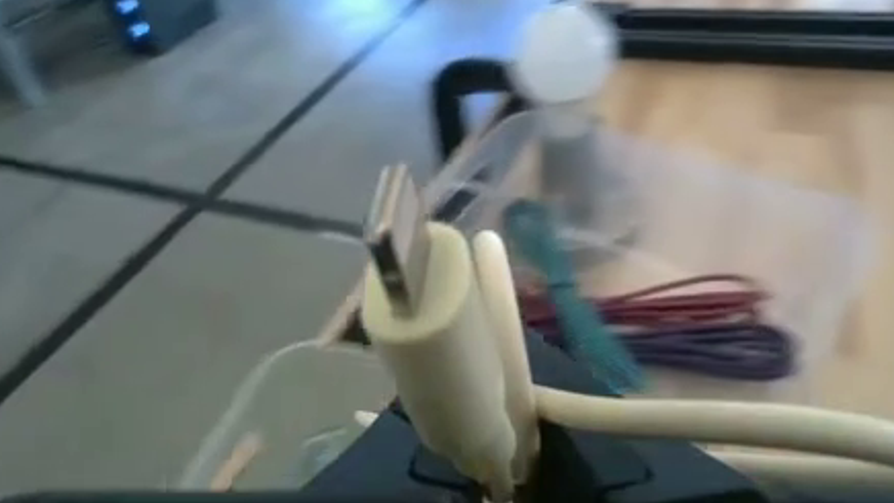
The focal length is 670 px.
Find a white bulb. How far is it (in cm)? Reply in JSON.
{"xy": [566, 42], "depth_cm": 36.7}
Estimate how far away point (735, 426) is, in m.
0.070
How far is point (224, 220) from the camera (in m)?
2.065
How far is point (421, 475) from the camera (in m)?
0.061
